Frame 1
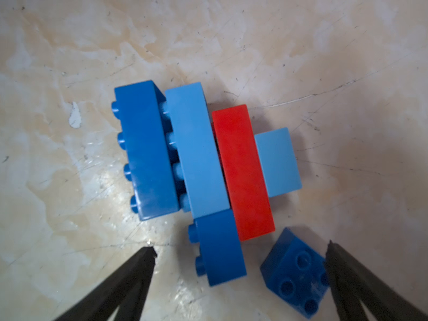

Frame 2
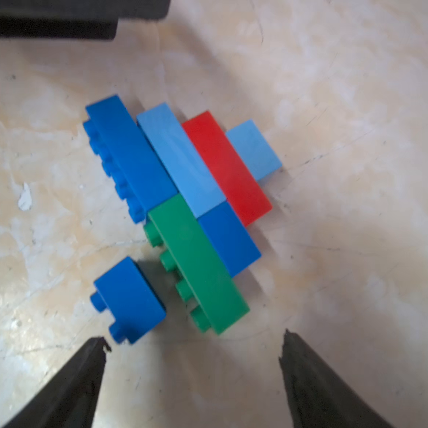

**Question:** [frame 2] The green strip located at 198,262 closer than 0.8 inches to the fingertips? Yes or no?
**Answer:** No

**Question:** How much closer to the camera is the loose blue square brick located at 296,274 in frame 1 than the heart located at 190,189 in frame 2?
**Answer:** 1.1 inches

